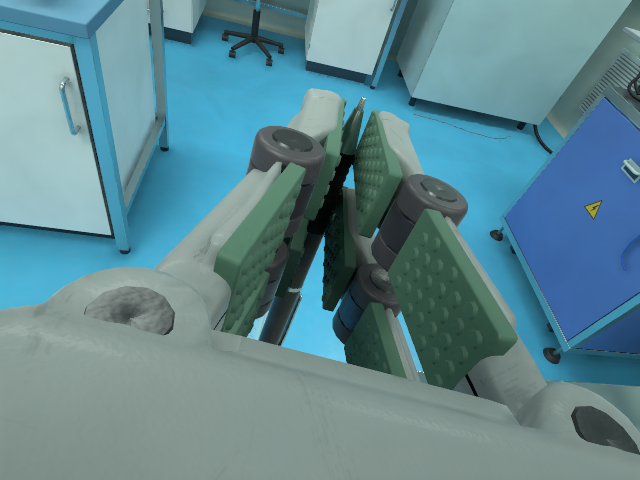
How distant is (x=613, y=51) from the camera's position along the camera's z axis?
291.0cm

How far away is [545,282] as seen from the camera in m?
1.691

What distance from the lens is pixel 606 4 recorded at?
7.805 feet

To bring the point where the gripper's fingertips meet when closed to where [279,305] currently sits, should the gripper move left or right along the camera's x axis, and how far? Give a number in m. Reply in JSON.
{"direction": "left", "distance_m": 0.022}

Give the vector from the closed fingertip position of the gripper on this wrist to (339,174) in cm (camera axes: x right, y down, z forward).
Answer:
(0.2, -0.7, 0.5)

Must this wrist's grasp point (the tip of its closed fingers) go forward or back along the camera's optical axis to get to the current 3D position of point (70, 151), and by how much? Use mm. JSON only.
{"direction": "forward", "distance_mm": 1003}

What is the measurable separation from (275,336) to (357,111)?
111mm

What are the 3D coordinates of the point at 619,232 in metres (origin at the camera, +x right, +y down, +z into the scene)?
(1.071, -0.027, 1.391)

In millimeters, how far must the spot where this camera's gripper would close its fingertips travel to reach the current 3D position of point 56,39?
1095

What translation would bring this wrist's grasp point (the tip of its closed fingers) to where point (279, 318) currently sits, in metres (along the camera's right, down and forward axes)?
(-0.023, 0.051, 0.048)

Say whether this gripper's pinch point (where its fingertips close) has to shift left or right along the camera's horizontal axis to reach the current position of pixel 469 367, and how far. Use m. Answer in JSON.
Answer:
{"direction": "right", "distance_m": 0.020}

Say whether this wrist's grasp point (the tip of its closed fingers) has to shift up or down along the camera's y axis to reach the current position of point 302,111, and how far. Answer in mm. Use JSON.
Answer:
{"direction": "up", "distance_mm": 20}

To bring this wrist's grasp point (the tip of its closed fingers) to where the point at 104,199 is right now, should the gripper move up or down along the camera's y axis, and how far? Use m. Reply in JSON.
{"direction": "up", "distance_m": 0.117}

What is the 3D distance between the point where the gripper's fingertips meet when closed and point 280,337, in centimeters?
9.0

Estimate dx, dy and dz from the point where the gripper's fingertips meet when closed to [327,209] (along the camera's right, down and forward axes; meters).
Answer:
(-0.001, 0.005, 0.014)

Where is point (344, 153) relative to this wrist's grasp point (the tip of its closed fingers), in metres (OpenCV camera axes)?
(0.004, -0.013, 0.001)

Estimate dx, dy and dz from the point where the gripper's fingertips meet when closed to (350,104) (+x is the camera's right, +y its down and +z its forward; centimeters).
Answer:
(20.8, -92.8, 258.1)

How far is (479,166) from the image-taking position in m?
2.570
